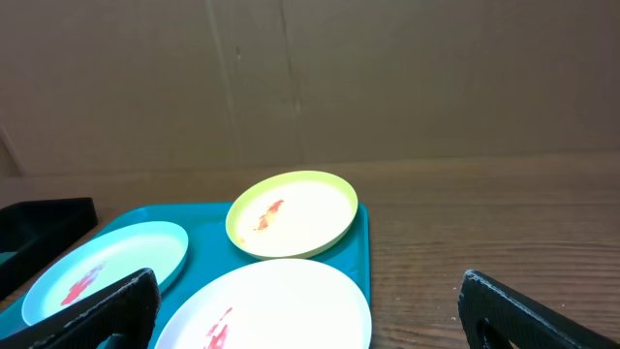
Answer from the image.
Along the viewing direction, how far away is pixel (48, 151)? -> It's about 0.824 m away.
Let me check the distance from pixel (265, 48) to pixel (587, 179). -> They're about 0.556 m apart.
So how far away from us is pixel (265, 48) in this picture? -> Estimated at 0.586 m.
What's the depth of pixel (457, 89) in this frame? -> 0.538 m.
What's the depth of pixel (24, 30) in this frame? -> 0.688 m, roughly.
